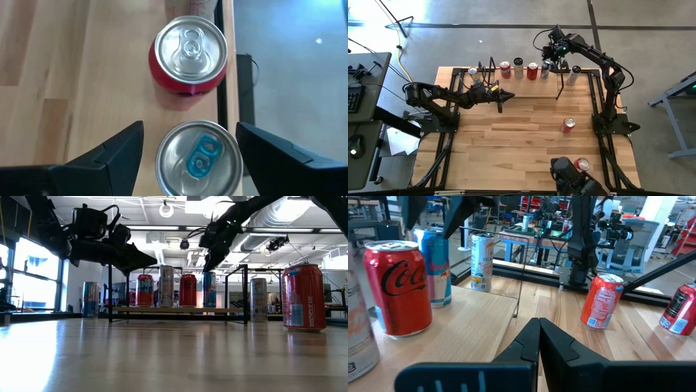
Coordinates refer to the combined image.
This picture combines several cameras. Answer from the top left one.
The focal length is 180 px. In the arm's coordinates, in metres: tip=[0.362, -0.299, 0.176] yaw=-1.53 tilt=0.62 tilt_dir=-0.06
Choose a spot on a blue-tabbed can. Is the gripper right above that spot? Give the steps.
Blue-tabbed can: at (198, 159)
Going straight down, the gripper lands at: (193, 128)
Gap right in the image ≈ 0.002 m
Gap up in the image ≈ -0.018 m
Image right, in the arm's axes = (cos(yaw), sin(yaw)) = (cos(-1.53), sin(-1.53)) = (0.041, -0.999)
Image up, in the arm's axes = (-sin(yaw), cos(yaw)) = (0.999, 0.041)
Move = gap right × image right + gap up × image up = 0.002 × (0.041, -0.999) + (-0.018) × (0.999, 0.041) = (-0.018, -0.003) m
Goal = tip + move = (0.362, -0.299) + (-0.018, -0.003) = (0.344, -0.302) m
Distance to move = √((-0.018)² + (-0.003)²) = 0.018 m
Lined up (within 0.02 m)? 0.018 < 0.02, so yes
